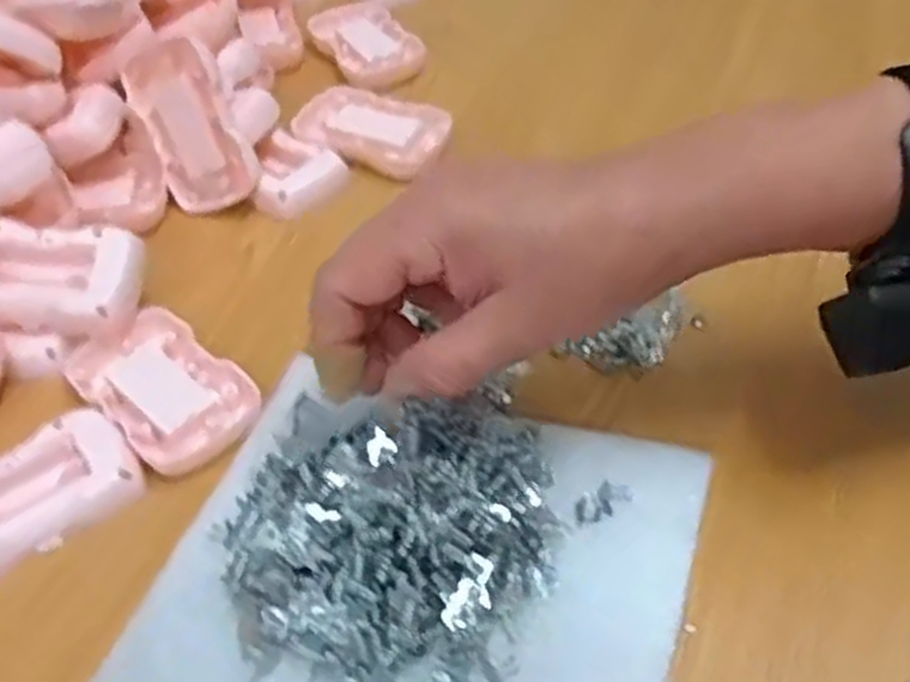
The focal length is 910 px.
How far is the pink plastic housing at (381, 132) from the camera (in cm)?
54.0
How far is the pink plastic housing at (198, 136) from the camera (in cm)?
49.5
